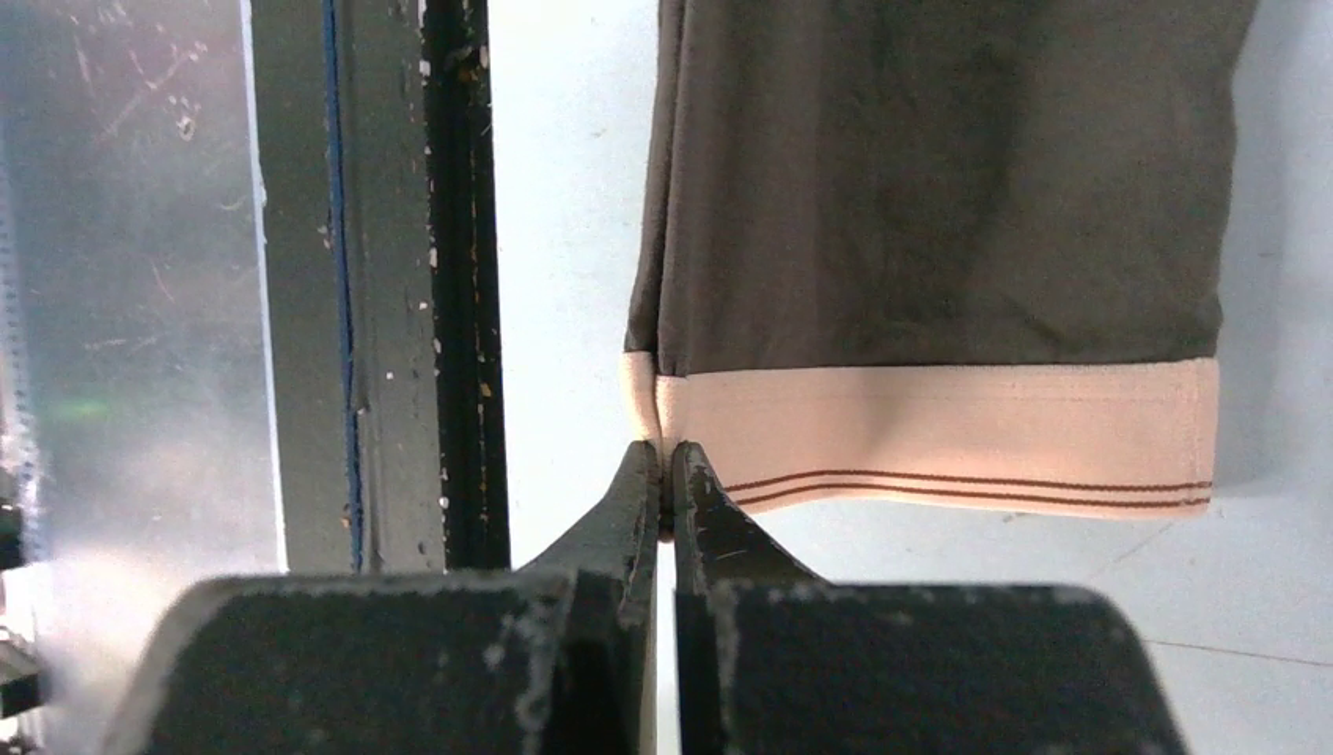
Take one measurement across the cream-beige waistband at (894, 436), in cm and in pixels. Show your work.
Actual size ≈ 13.1 cm
Endpoints: (636, 435), (1215, 438)
Size in pixels = √((1215 − 636)² + (438 − 435)²) = 579 px
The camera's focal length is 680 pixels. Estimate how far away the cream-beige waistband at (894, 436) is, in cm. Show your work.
Distance from the camera = focal length × actual size ÷ size in pixels = 680 × 13.1 ÷ 579 = 15.4 cm
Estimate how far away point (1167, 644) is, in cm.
16.4
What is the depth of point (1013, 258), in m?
0.163
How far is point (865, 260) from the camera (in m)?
0.173
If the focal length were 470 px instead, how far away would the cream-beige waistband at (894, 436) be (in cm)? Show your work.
Distance from the camera = focal length × actual size ÷ size in pixels = 470 × 13.1 ÷ 579 = 10.6 cm
